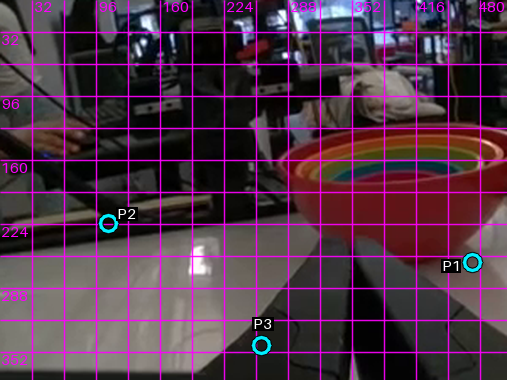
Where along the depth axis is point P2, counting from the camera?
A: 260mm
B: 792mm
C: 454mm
B
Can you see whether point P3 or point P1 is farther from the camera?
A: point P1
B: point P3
A
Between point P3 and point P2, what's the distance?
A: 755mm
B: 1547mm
A
